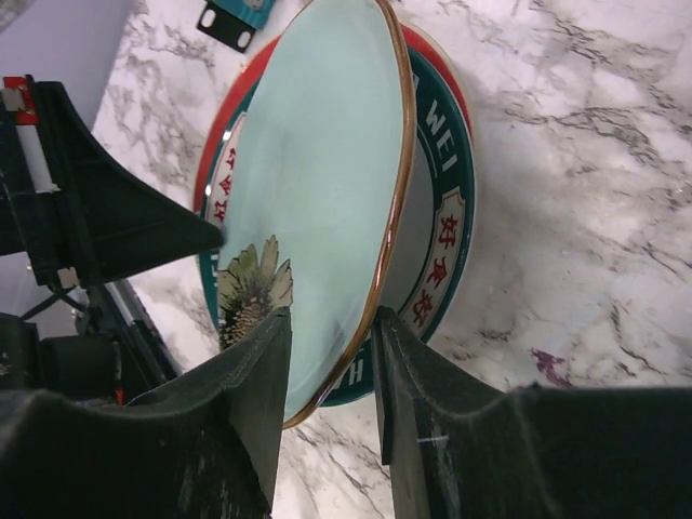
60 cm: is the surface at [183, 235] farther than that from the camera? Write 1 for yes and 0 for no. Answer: 0
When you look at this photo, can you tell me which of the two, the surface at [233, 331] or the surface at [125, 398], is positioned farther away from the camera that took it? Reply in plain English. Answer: I think the surface at [125, 398].
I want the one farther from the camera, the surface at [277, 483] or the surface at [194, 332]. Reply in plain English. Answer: That would be the surface at [194, 332].
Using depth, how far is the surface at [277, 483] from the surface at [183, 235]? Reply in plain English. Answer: Approximately 17.9 cm.
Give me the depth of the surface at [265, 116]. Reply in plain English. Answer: It's 23.8 cm away.
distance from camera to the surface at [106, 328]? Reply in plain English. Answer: 42.6 cm from the camera.
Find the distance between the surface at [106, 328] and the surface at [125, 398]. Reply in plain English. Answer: They're about 7.5 cm apart.
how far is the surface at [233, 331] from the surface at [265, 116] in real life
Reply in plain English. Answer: Somewhere around 12.9 cm.
